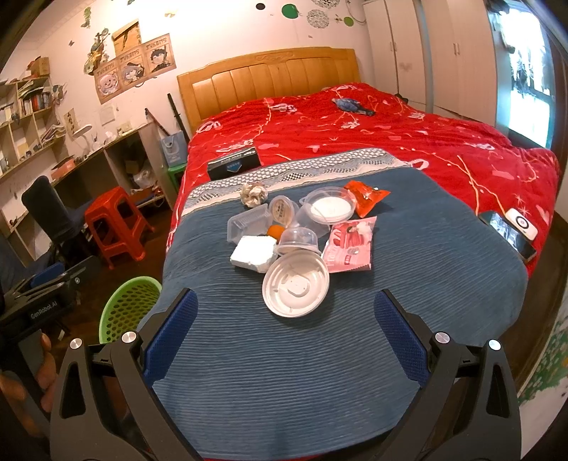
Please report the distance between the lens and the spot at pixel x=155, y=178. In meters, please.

1.517

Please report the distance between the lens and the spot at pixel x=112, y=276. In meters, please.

1.143

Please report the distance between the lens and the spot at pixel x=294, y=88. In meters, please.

1.741

